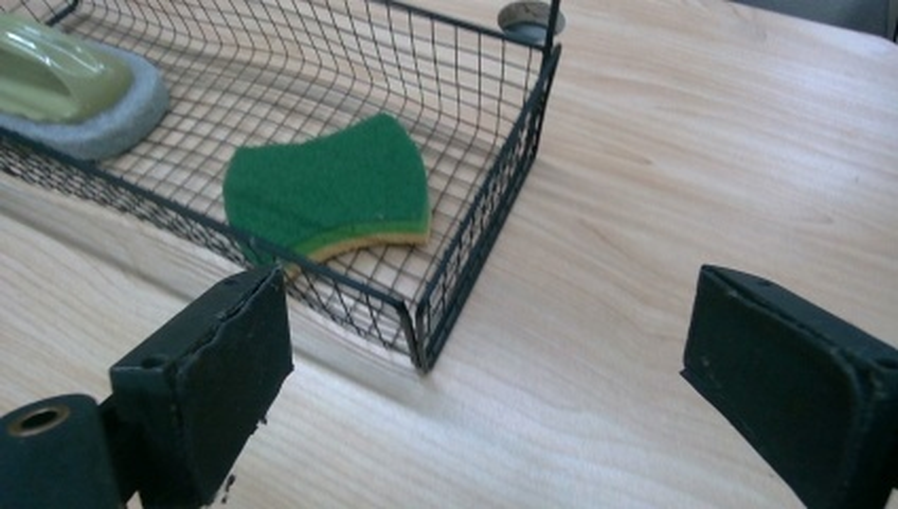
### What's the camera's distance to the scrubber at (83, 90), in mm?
Somewhere near 257 millimeters.

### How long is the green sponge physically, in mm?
Around 99 millimeters, longest side.

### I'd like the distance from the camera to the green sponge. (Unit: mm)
Its depth is about 227 millimeters.

